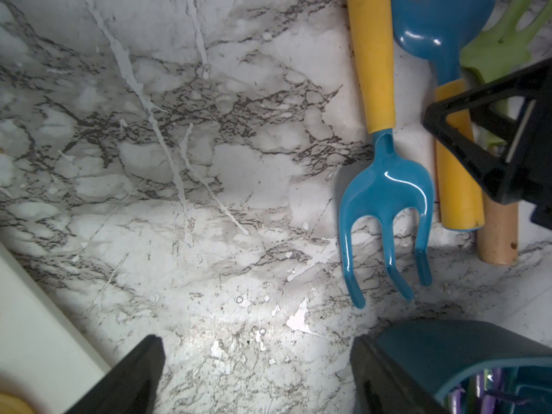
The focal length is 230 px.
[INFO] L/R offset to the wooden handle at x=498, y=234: Right: 185 mm.
